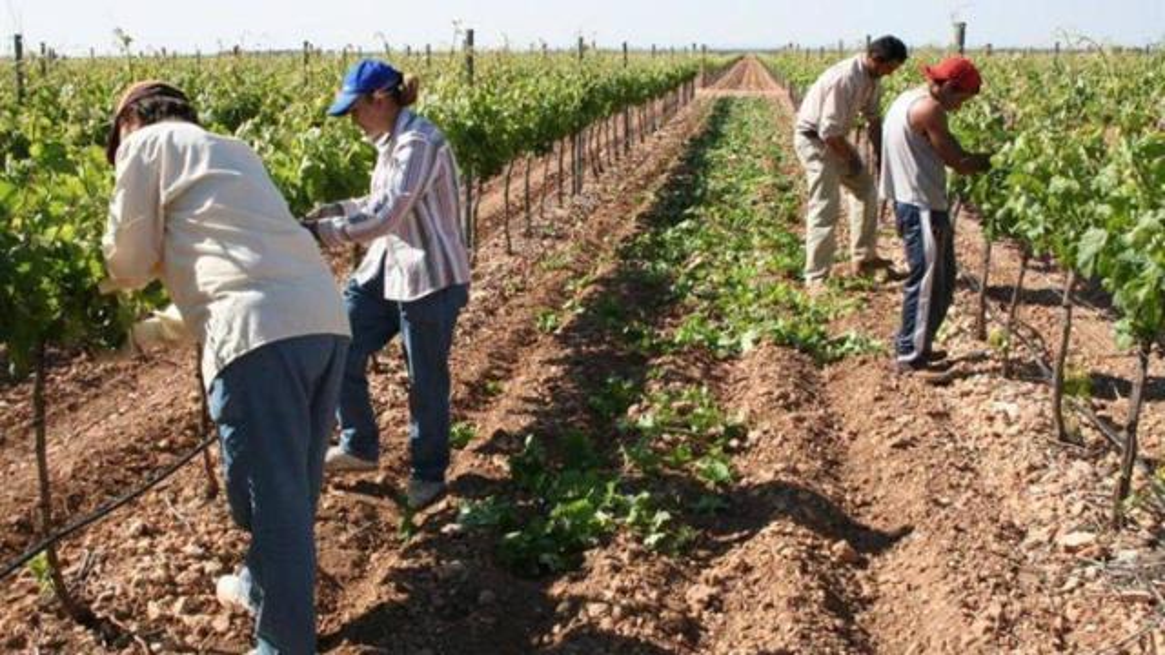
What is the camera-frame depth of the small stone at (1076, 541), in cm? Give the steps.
Edges: (1056, 541), (1096, 541)
Actual size across the line of sight ≈ 16.3 cm
Apparent size = 1096 - 1056 = 40 px
Focal length ≈ 1150 px
Distance from the camera = focal length · actual size / apparent size = 1150 · 16.3 / 40 = 468.6 cm
